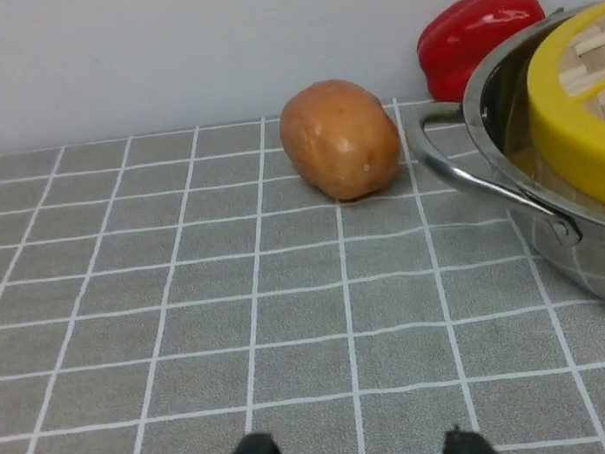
What distance separates the brown potato at [341, 142] from the red bell pepper at [496, 11]? Answer: Around 140 mm
Give your best guess for how wide the brown potato is. Answer: Around 60 mm
